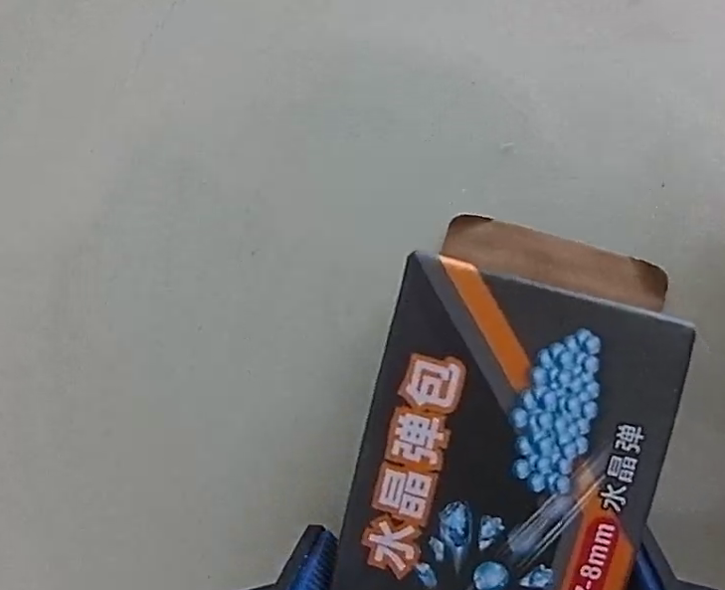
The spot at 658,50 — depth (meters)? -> Its depth is about 0.123 meters.
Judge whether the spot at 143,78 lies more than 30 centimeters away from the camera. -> No.
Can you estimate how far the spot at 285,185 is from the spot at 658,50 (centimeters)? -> They're about 9.2 centimeters apart.
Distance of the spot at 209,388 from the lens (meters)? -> 0.139 meters.
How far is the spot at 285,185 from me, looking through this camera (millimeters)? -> The spot at 285,185 sits about 141 millimeters away.
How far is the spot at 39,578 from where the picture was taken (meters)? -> Its depth is about 0.149 meters.
